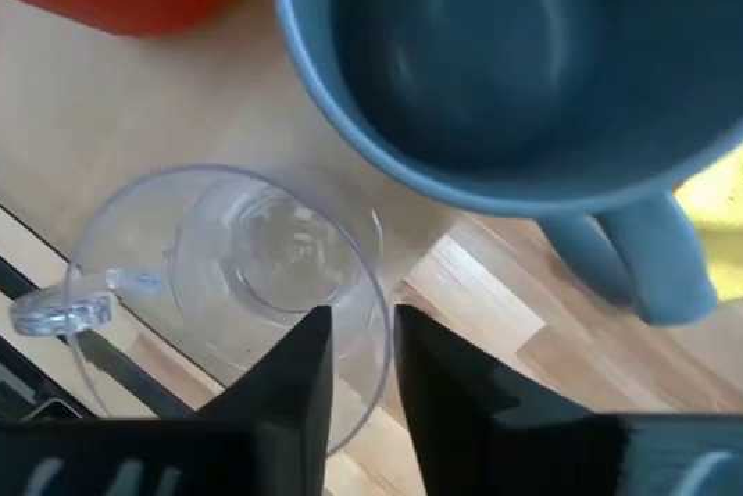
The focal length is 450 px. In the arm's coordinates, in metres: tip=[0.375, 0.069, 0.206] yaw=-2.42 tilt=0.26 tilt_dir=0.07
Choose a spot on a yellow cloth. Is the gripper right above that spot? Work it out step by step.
Yellow cloth: pixel (720, 196)
Spot straight below the gripper: (388, 260)
Offset right in the image ≈ 0.175 m
Offset up in the image ≈ 0.017 m
Image right, in the arm's axes = (cos(yaw), sin(yaw)) = (cos(-2.42), sin(-2.42)) = (-0.751, -0.661)
Image up, in the arm's axes = (-sin(yaw), cos(yaw)) = (0.661, -0.751)
Move = offset right × image right + offset up × image up = 0.175 × (-0.751, -0.661) + 0.017 × (0.661, -0.751) = (-0.120, -0.128) m
Goal = tip + move = (0.375, 0.069) + (-0.120, -0.128) = (0.255, -0.059) m
Distance to move = √((-0.120)² + (-0.128)²) = 0.175 m
Lined up (within 0.02 m)? 0.175 ≥ 0.02, so no
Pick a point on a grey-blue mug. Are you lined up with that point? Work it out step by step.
Grey-blue mug: pixel (540, 106)
Spot straight below the gripper: (388, 260)
Offset right in the image ≈ 0.047 m
Offset up in the image ≈ 0.055 m
Image right, in the arm's axes = (cos(yaw), sin(yaw)) = (cos(-2.42), sin(-2.42)) = (-0.751, -0.661)
Image up, in the arm's axes = (-sin(yaw), cos(yaw)) = (0.661, -0.751)
Move = offset right × image right + offset up × image up = 0.047 × (-0.751, -0.661) + 0.055 × (0.661, -0.751) = (0.001, -0.072) m
Goal = tip + move = (0.375, 0.069) + (0.001, -0.072) = (0.376, -0.003) m
Distance to move = √(0.001² + (-0.072)²) = 0.072 m
Lined up (within 0.02 m)? 0.072 ≥ 0.02, so no
